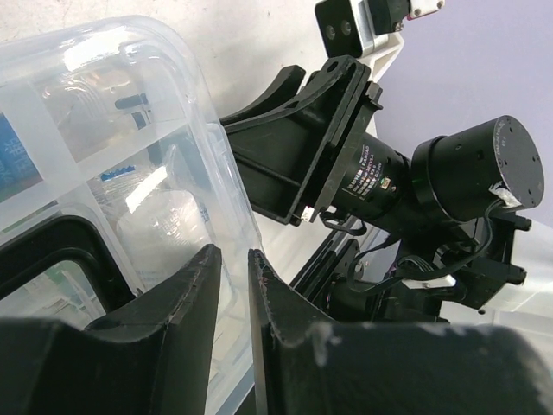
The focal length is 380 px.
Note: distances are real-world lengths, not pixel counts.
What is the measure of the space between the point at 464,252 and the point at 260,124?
0.570 feet

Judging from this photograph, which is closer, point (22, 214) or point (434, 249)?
point (22, 214)

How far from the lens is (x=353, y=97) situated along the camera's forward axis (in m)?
0.210

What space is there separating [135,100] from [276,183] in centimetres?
10.9

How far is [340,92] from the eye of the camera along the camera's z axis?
213 millimetres

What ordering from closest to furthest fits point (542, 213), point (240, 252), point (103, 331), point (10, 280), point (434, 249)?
point (103, 331) < point (10, 280) < point (240, 252) < point (434, 249) < point (542, 213)

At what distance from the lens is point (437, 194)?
0.791ft

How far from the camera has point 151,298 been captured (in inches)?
3.48

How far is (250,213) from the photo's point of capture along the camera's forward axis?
0.170 metres

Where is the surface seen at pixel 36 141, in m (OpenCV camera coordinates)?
(-0.063, -0.017, 0.093)

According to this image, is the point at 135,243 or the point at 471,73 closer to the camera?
the point at 135,243

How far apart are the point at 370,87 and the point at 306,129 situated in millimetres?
41

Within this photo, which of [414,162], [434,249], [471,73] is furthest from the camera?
[471,73]

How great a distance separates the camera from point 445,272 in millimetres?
278

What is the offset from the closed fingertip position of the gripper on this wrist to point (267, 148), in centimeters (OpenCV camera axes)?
(1.3, -5.2, 6.2)

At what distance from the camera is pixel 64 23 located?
220mm

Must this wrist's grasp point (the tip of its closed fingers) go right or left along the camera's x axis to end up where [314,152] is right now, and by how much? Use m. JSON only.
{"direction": "right", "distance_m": 0.040}

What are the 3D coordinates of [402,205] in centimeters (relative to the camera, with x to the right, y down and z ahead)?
(8.5, -0.1, 26.3)

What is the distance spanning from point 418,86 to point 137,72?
58.2cm

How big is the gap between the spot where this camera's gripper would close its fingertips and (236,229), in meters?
0.017

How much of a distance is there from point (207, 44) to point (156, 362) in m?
0.312

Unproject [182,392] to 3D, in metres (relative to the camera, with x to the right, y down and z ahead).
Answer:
(-0.020, 0.039, 0.077)

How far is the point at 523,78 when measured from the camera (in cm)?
53.4

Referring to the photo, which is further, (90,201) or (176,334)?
(90,201)

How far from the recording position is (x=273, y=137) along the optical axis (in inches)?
8.27

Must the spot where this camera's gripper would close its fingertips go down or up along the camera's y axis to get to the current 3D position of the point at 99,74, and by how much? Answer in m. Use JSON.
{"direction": "up", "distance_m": 0.058}

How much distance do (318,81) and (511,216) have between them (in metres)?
0.165
